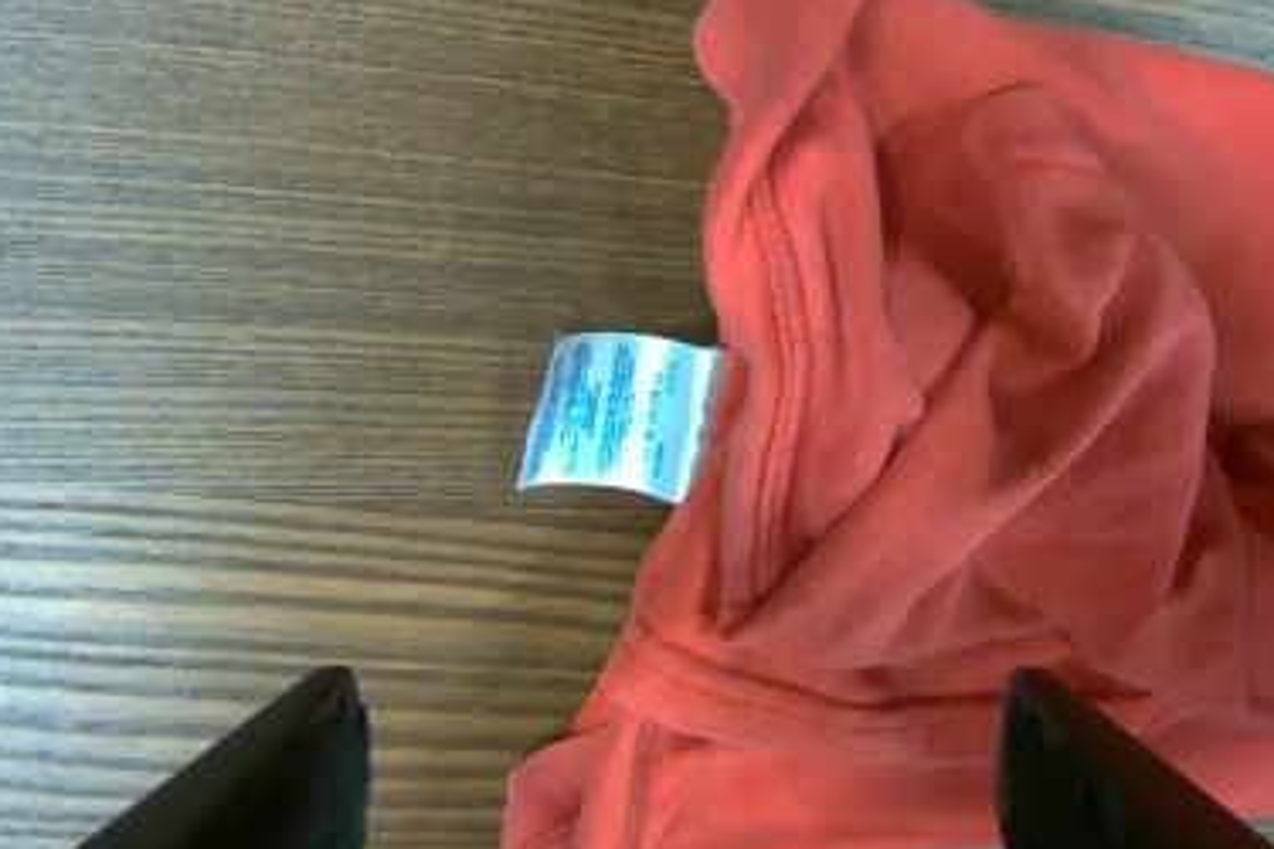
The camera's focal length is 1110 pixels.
- In this image, is the white tag near x=633, y=385 narrower than 0.06 m? (yes/no)
= yes
- Camera-to-white tag near x=633, y=385 range (m)? Just the number.
= 0.22
- How far is the red fabric near x=1245, y=402 from where the picture was taken (m)? Just the number.
= 0.25
